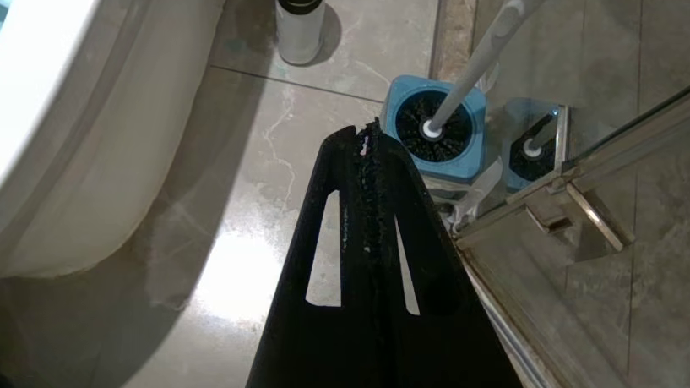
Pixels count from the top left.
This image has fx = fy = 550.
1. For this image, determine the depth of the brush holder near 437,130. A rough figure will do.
0.55 m
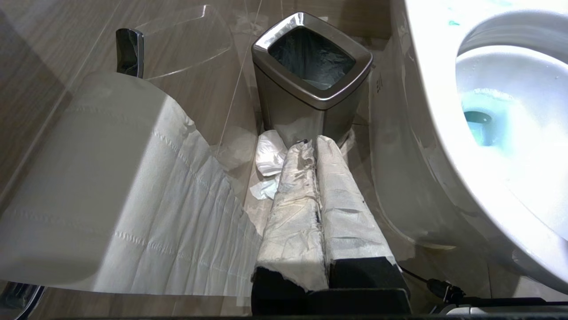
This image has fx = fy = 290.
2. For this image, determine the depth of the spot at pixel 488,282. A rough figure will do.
0.66 m
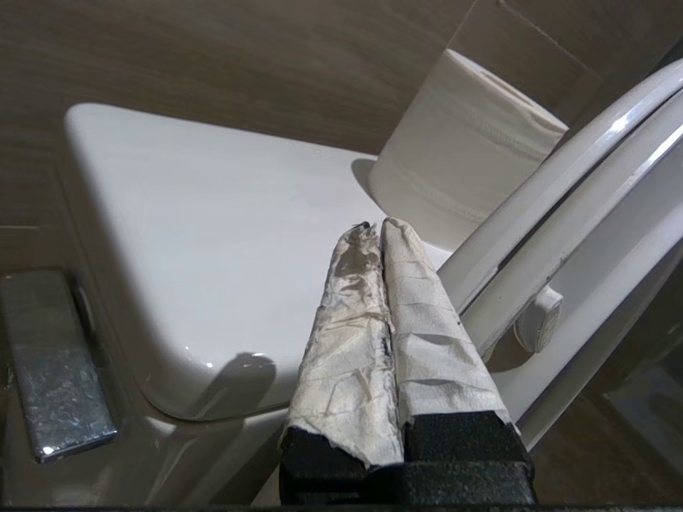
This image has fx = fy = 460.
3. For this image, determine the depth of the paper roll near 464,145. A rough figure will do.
0.28 m
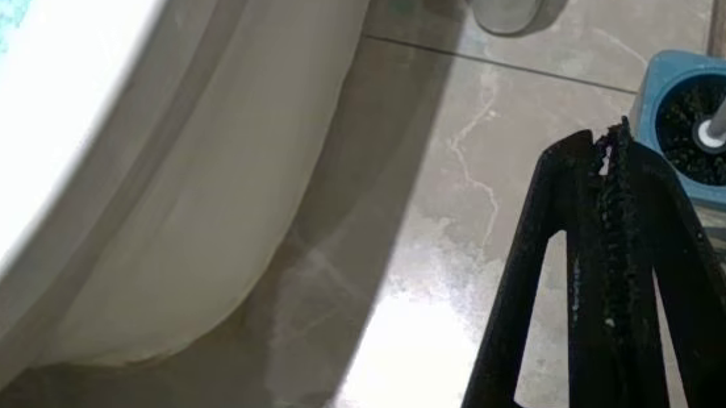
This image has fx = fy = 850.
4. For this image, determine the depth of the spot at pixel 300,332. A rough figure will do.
0.69 m
